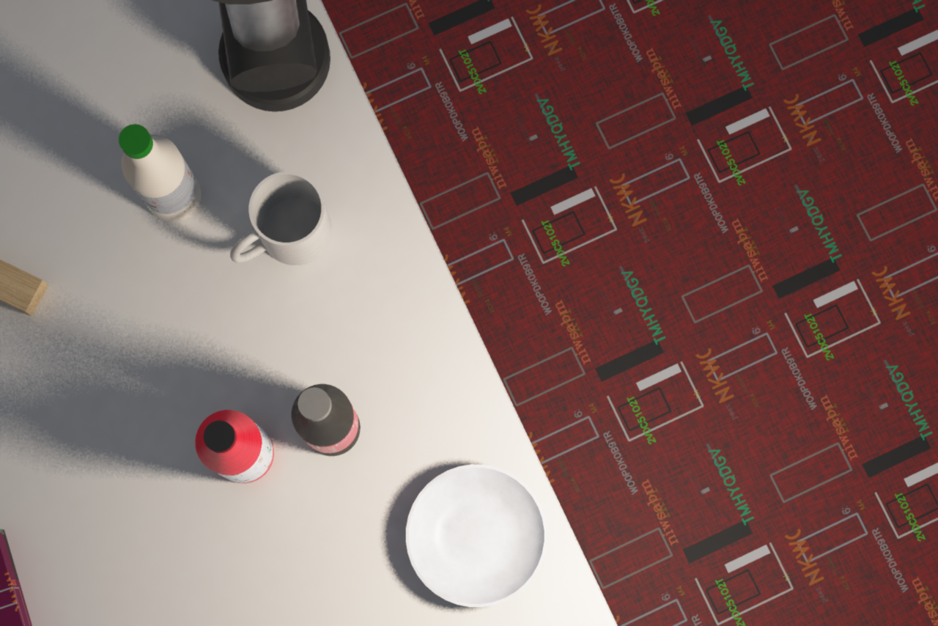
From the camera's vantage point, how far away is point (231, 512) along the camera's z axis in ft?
6.056

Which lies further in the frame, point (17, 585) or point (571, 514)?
point (571, 514)

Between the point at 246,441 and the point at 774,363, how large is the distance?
1.022 meters

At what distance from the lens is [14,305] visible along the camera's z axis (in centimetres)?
185.0

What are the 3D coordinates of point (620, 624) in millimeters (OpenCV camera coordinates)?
(209, 431, 2430)

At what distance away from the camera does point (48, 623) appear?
1.826 meters

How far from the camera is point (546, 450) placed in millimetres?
2469

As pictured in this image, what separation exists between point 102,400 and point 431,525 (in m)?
0.373

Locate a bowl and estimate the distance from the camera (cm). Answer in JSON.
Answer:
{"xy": [476, 535], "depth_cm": 183.9}

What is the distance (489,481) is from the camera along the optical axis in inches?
72.28

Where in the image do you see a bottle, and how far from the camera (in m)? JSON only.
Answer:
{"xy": [158, 174], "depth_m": 1.737}

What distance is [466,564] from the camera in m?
1.834

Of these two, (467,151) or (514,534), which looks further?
(467,151)

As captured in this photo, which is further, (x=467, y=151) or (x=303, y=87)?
(x=467, y=151)

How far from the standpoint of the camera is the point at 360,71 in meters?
2.557

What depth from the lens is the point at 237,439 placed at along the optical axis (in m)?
1.686

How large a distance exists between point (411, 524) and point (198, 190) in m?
0.422

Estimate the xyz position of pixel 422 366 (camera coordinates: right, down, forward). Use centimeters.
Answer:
(-4.9, 5.7, 187.2)

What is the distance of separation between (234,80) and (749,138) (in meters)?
0.974
